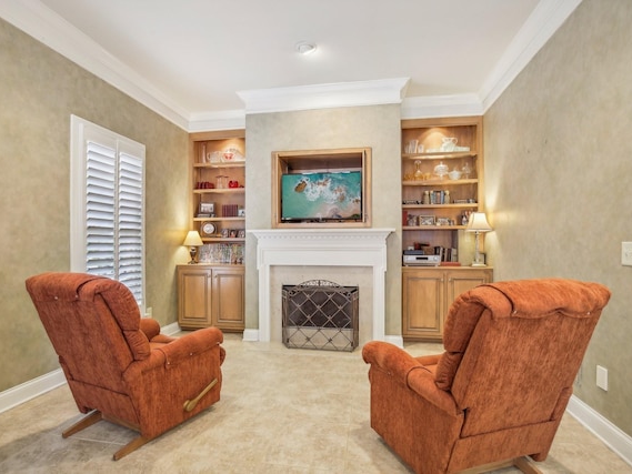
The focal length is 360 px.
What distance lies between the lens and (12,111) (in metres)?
2.51

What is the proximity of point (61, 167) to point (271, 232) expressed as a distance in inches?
82.3

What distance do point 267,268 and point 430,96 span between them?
2.87m

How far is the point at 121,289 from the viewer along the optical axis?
5.97 ft

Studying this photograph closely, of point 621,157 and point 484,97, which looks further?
point 484,97

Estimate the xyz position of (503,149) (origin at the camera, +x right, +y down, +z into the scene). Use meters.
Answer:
(1.91, -0.89, 3.71)

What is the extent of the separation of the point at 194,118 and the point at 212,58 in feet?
5.45

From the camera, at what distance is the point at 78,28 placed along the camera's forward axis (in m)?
2.92

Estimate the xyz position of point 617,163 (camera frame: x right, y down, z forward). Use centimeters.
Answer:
(168, -41, 205)

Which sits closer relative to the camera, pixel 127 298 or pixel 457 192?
pixel 127 298

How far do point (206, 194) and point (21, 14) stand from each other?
2882 mm

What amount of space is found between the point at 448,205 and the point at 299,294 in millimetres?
2085

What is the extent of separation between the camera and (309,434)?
221 cm

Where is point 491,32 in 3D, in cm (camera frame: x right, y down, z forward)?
(149, -173, 309)

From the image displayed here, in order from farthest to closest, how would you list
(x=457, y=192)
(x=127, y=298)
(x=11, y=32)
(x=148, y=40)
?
(x=457, y=192) → (x=148, y=40) → (x=11, y=32) → (x=127, y=298)

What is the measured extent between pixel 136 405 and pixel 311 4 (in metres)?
2.93

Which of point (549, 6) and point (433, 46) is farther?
point (433, 46)

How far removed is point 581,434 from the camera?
2234mm

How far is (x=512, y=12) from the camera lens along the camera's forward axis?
281 centimetres

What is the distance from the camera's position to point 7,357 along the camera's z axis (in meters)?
2.48

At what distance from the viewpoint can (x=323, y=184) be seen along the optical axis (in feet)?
14.0

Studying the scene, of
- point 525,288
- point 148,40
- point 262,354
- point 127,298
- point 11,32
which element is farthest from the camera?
point 262,354

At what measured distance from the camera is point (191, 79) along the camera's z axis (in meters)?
3.88
